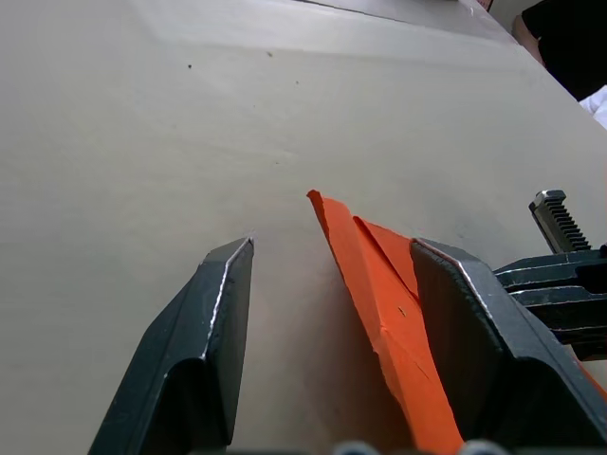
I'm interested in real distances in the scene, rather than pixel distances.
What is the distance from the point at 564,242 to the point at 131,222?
0.622 feet

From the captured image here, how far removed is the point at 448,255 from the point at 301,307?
0.205 ft

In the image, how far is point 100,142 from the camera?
13.9cm

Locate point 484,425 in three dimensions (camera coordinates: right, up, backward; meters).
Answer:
(0.032, -0.035, -0.065)

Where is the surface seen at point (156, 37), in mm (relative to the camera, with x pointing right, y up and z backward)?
(-75, 95, -186)

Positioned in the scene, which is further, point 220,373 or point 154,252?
point 154,252

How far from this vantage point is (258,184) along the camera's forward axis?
160 millimetres

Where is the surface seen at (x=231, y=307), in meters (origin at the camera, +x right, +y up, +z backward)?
(-0.014, -0.016, -0.073)

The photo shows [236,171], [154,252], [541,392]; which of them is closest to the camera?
[541,392]

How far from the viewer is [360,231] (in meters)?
0.139

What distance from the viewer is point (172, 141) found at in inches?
6.05

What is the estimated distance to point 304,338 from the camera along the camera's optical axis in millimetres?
123

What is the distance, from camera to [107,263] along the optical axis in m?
0.115

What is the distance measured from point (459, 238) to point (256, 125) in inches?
4.69

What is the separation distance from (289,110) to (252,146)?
0.040 m

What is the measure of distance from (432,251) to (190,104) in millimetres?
131

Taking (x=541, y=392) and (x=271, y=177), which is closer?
(x=541, y=392)

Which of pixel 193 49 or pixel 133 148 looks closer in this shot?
pixel 133 148

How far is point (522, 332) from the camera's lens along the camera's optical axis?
0.062 meters

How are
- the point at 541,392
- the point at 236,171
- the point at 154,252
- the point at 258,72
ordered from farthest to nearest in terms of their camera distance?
the point at 258,72, the point at 236,171, the point at 154,252, the point at 541,392

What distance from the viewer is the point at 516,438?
0.206 ft

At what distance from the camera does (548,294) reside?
0.139 meters

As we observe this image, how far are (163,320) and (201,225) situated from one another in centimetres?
7.2
